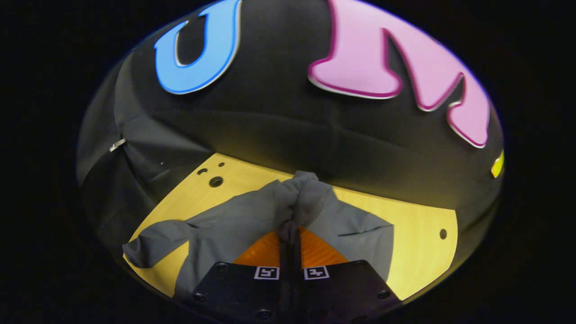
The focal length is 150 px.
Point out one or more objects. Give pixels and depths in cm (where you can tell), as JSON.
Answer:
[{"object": "garment", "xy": [252, 216], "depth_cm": 33.4}, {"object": "yellow wooden table", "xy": [418, 243]}]

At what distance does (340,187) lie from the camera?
0.423 metres

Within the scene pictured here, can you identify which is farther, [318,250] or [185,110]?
[185,110]

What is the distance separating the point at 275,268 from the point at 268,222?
274 millimetres

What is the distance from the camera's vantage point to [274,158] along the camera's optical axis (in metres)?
0.400

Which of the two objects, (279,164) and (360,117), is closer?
(360,117)

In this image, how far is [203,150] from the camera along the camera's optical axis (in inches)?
21.83

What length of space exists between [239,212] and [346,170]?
0.292 metres

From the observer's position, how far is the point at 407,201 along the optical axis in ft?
1.149

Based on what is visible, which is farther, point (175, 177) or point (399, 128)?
point (175, 177)

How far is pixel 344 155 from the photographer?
0.931 feet

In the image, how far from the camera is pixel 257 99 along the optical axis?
0.227m

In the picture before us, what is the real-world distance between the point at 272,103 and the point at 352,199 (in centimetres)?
35.8

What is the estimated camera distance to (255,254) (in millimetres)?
90

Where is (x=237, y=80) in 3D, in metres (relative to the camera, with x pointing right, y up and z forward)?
(-0.088, 0.167, 0.197)

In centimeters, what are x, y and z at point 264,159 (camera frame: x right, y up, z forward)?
(-7.3, 2.0, 43.6)

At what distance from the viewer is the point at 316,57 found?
13.2 cm

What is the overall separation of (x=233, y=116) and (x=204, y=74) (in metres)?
0.131
